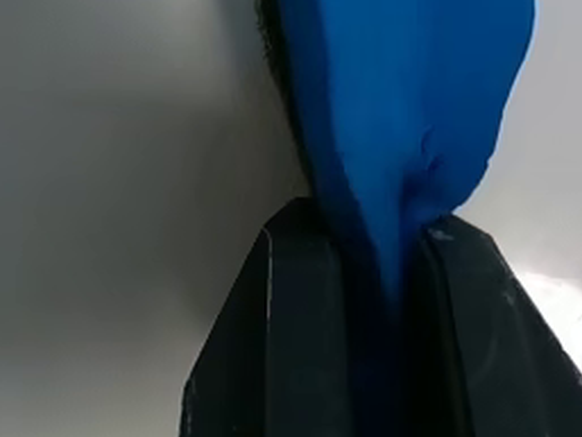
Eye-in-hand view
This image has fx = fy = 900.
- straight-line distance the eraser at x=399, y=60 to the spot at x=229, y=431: 52 mm
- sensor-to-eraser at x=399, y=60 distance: 111 mm
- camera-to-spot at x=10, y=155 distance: 123 mm
